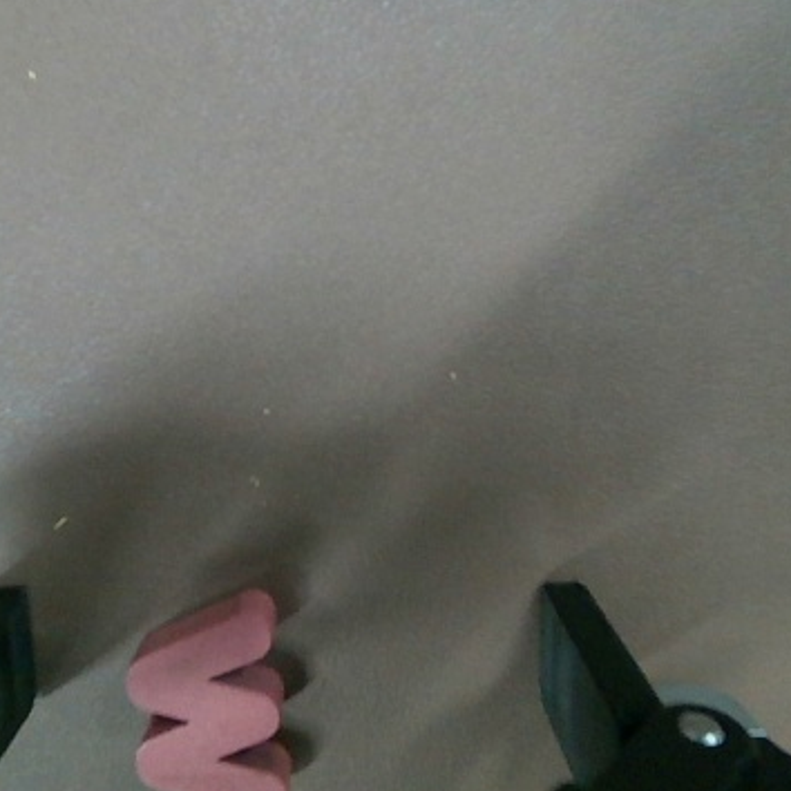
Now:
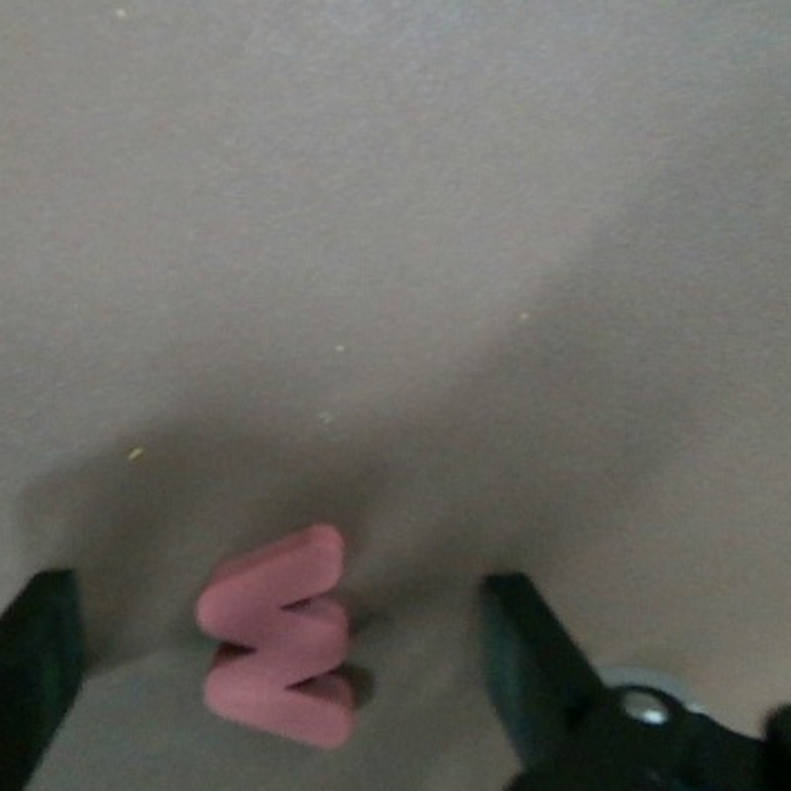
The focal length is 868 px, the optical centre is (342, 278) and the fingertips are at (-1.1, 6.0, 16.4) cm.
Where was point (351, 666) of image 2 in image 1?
[288, 731]
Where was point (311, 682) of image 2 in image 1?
[245, 753]
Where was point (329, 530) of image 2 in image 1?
[260, 598]
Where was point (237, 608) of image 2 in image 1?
[166, 681]
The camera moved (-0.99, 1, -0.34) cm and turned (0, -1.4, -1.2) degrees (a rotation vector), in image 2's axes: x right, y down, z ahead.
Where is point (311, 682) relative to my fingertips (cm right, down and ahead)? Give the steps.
Match in image 1: (245, 753)
Lens distortion: small
Without the rotation = (245, 753) rotated by (0, 1.4, 1.2) degrees = (257, 750)
Disparity in y = 750 - 682 = 68 px
Pixels from centre = 750 - 278 = 472 px
Depth = (focal length · move down - pixels from centre · move ahead) / disparity = (868 · 1 - 472 · (-0.34)) / 68 = (868 - (-160.48)) / 68 = 1028.48 / 68 = 15.1 cm
Right of the camera = (x - centre x) · depth / focal length = (311 - 342) · 15.1 / 868 = -0.5 cm
Down from the camera = (y - centre y) · depth / focal length = (682 - 278) · 15.1 / 868 = 7.0 cm
Offset = (right, down, depth) - fingertips = (-0.5, 7.0, 15.1) - (-1.1, 6.0, 16.4) = (0.6, 1.0, -1.3) cm
Between the fingers? yes
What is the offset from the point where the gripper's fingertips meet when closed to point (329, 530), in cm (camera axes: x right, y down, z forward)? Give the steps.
Match in image 1: (260, 598)
Lens distortion: small
Without the rotation = (260, 598) rotated by (0, 1.4, 1.2) degrees = (275, 596)
Disparity in y = 596 - 530 = 66 px
Pixels from centre = 596 - 278 = 318 px
Depth = (focal length · move down - pixels from centre · move ahead) / disparity = (868 · 1 - 318 · (-0.34)) / 66 = (868 - (-108.12)) / 66 = 976.12 / 66 = 14.8 cm
Right of the camera = (x - centre x) · depth / focal length = (329 - 342) · 14.8 / 868 = -0.2 cm
Down from the camera = (y - centre y) · depth / focal length = (530 - 278) · 14.8 / 868 = 4.3 cm
Offset = (right, down, depth) - fingertips = (-0.2, 4.3, 14.8) - (-1.1, 6.0, 16.4) = (0.9, -1.7, -1.6) cm
Between the fingers? no
